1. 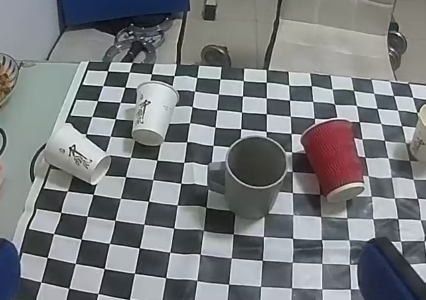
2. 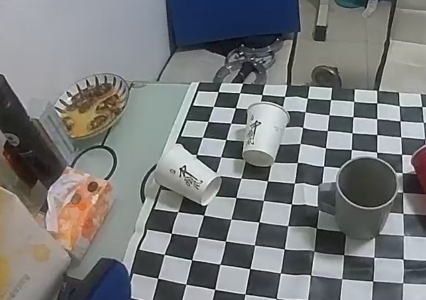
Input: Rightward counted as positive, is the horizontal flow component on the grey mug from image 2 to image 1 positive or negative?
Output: Negative
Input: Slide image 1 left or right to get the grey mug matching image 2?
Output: Right
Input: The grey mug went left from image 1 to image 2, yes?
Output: No
